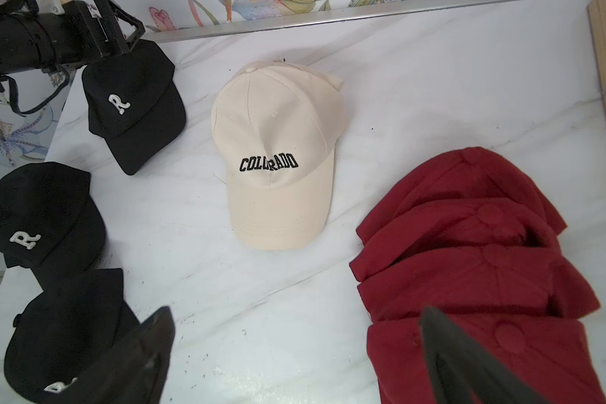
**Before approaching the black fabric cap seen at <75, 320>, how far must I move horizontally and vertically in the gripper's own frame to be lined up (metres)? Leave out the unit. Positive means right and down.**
[-0.309, 0.232]

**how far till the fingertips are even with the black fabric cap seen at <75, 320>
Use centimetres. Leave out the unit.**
16.8

